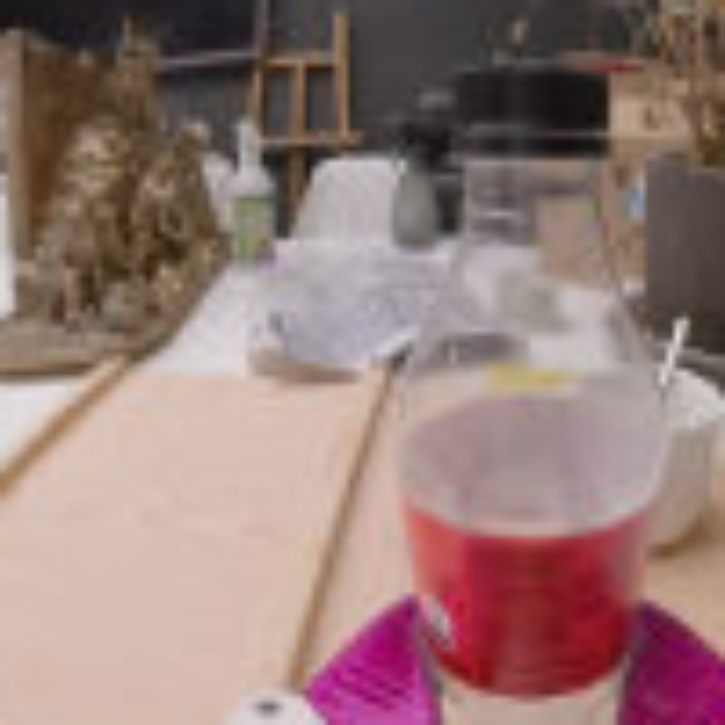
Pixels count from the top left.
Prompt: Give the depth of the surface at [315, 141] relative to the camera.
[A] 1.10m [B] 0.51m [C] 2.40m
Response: [C]

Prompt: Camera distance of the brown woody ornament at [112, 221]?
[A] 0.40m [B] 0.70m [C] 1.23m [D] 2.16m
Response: [B]

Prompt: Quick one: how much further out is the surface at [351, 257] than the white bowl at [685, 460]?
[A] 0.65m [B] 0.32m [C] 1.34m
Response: [A]

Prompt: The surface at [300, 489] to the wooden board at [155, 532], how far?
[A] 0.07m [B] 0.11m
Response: [B]

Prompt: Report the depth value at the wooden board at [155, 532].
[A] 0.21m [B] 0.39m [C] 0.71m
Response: [B]

